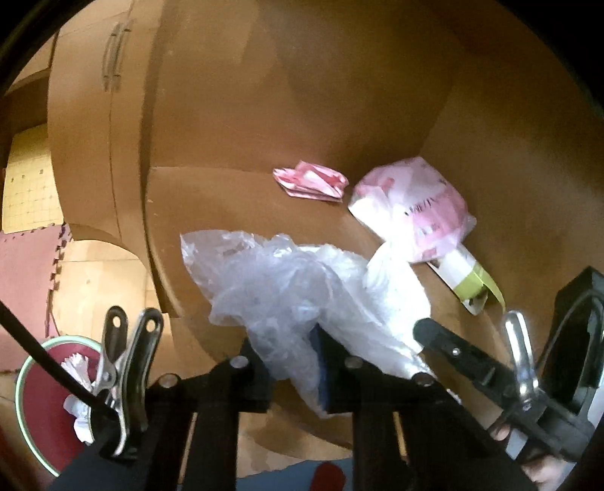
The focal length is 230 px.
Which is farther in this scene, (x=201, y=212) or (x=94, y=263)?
(x=94, y=263)

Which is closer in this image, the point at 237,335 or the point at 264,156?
the point at 237,335

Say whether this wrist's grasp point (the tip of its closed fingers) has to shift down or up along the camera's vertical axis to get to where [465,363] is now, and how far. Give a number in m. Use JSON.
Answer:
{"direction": "down", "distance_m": 0.032}

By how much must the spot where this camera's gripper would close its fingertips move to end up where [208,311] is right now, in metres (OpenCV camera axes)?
(-0.052, -0.001, 0.003)

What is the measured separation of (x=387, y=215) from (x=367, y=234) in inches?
1.33

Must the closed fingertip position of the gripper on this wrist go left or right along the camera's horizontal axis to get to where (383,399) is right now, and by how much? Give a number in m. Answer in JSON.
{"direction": "right", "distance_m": 0.029}

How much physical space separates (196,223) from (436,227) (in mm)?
242

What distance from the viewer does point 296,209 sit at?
0.24 metres

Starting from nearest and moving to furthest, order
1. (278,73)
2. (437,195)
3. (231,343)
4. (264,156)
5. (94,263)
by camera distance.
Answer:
(231,343), (278,73), (437,195), (264,156), (94,263)

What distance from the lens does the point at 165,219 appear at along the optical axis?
174mm

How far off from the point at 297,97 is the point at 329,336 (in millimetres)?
240

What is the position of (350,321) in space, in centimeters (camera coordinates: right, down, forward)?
(3.2, 3.5, 12.2)

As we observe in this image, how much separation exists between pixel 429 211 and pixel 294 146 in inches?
6.94

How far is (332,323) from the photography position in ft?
0.38

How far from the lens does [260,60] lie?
16.8cm

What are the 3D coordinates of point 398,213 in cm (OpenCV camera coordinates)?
(11.0, -4.6, 22.3)

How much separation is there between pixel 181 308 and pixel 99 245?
2.573 ft

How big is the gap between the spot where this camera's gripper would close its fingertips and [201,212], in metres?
0.13

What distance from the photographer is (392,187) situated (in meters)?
0.23

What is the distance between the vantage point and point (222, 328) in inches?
5.10

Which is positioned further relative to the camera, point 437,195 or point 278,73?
point 437,195

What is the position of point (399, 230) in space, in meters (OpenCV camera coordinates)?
(0.110, -0.027, 0.220)

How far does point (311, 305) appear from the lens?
11.5 cm

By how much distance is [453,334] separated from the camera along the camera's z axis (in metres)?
0.13

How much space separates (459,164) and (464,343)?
0.913ft

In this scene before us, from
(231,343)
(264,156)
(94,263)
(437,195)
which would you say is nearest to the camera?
(231,343)

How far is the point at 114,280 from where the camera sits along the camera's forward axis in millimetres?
558
